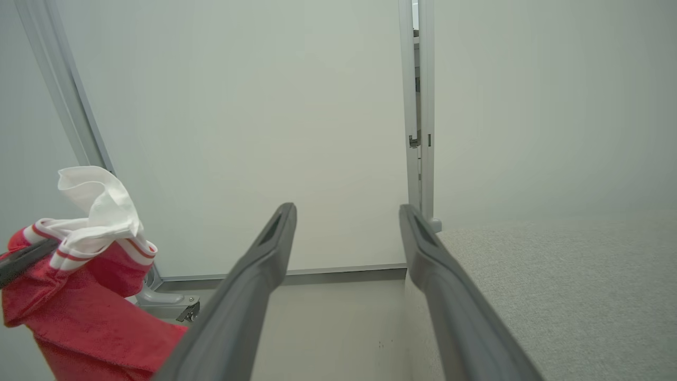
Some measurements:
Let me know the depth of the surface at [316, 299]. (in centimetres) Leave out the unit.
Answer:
88.1
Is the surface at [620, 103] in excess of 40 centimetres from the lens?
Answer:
Yes.
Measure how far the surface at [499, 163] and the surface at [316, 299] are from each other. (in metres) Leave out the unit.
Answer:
0.716
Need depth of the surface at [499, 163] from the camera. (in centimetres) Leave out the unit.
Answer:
73.7
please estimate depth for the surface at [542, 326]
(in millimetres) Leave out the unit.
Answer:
280
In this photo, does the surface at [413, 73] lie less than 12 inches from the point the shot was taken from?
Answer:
No.
